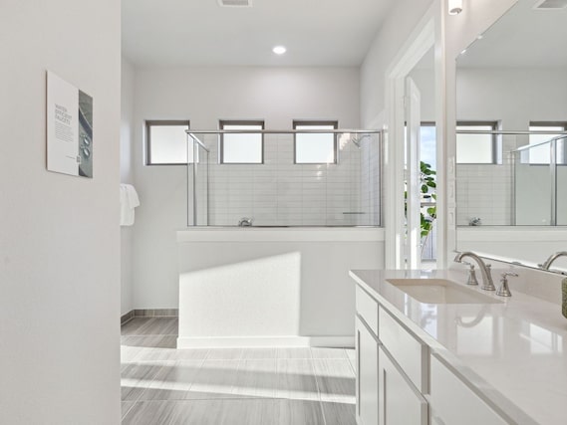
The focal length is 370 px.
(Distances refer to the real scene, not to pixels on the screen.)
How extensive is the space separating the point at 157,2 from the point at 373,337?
3016 mm

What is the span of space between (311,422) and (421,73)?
3.40m

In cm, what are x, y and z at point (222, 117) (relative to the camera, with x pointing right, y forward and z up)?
(-72, 438, 112)

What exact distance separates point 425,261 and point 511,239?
2.46 metres

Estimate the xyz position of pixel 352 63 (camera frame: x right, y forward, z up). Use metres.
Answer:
(0.78, 4.22, 1.71)

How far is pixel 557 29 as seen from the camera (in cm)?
129

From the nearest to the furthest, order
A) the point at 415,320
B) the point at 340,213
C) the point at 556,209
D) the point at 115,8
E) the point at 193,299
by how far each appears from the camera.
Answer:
the point at 415,320 < the point at 556,209 < the point at 115,8 < the point at 193,299 < the point at 340,213

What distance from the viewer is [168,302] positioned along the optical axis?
4376 mm

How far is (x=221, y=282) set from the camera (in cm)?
333

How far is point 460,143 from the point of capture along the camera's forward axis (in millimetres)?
1832

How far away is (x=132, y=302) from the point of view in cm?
434

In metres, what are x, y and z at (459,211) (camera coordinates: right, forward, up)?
(0.89, 1.86, 0.00)

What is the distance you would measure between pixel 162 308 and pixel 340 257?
2.30 m

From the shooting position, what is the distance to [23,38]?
103 centimetres

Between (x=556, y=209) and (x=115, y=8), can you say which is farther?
(x=115, y=8)

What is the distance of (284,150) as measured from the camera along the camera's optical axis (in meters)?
3.90

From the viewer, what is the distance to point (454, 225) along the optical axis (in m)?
1.91

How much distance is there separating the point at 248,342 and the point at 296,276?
73 cm

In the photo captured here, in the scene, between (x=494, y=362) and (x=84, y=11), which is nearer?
(x=494, y=362)

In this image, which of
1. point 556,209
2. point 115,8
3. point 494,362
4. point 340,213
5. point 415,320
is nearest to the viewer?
point 494,362

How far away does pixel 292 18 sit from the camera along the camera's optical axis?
3263 millimetres

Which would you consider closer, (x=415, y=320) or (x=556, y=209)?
(x=415, y=320)

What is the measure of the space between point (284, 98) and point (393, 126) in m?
1.67
